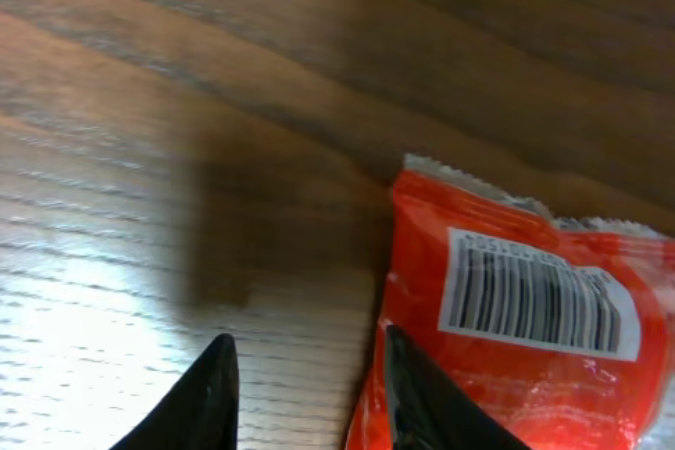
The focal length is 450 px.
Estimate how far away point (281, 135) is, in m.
0.108
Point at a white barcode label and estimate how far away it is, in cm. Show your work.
Pixel: (531, 302)
Edge pixels: (534, 346), (551, 254)
Size in the image = √((551 − 534)² + (346 − 254)²) = 94 px
Physical size ≈ 2.2 cm
Distance from the camera = focal length × physical size / size in the image = 450 × 2.2 / 94 = 10.5 cm
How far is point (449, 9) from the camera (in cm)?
11.0
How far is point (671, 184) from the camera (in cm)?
12.8
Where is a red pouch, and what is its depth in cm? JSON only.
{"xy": [577, 317], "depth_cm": 10.5}
